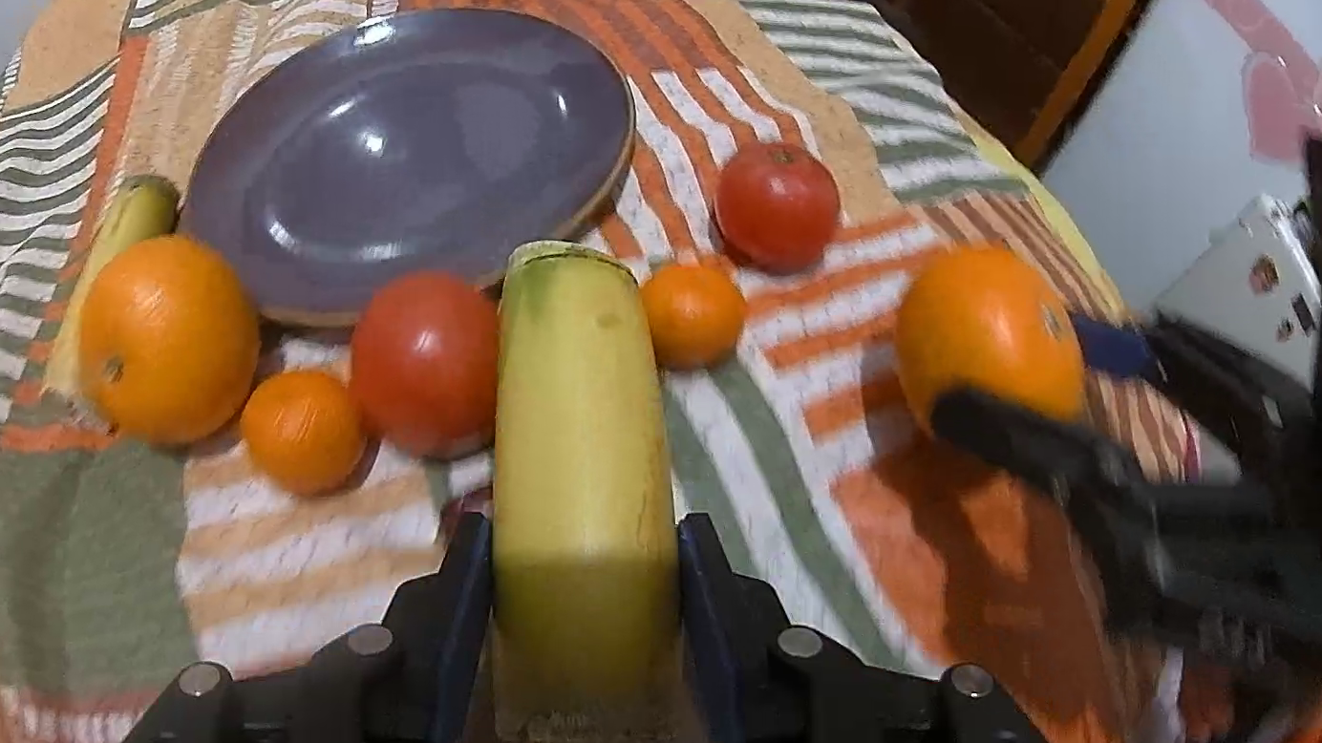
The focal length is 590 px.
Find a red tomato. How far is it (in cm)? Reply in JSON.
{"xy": [424, 340], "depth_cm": 14.2}
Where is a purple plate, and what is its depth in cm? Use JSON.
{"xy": [408, 141], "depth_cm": 22.8}
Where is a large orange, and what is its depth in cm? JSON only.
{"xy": [169, 323], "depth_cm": 13.6}
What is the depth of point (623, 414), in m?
0.118
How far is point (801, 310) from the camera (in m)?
0.195
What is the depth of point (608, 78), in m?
0.231
